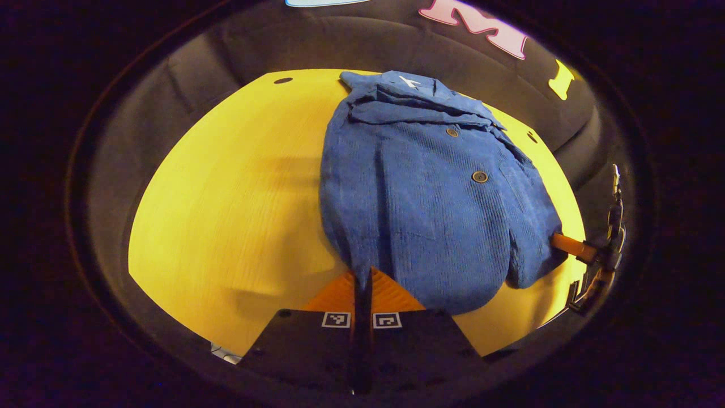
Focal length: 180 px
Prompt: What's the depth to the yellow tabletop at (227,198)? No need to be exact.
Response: Somewhere near 7 in.

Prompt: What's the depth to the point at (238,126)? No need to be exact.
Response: Somewhere near 10 in.

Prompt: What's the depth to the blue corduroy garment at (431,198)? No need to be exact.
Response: Somewhere near 7 in.

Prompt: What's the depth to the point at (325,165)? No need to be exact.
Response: Somewhere near 8 in.

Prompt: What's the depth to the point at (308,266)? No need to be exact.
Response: Somewhere near 6 in.

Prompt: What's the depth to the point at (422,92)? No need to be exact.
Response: Somewhere near 14 in.

